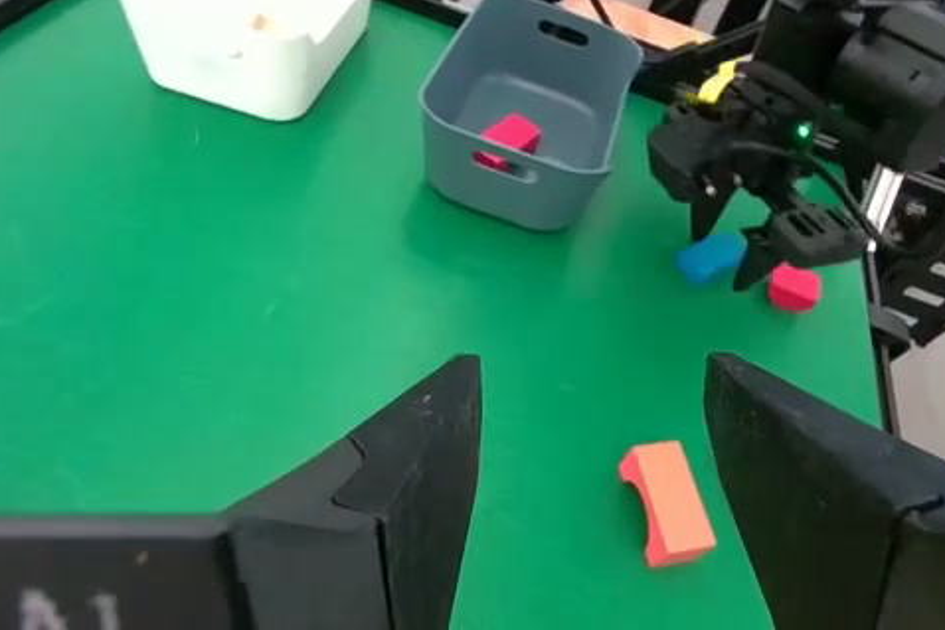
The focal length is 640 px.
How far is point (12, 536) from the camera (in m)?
0.034
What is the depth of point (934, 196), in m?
0.658
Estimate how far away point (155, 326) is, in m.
0.375
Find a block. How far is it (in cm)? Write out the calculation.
Position in the image: (653, 465)
Edge pixels: (648, 446), (685, 562)
Span in the image = sqrt((685 - 648)^2 + (562 - 446)^2) = 122 px
True span: about 6.4 cm
Depth = focal length * true span / span in the image = 640 * 6.4 / 122 = 33.6 cm
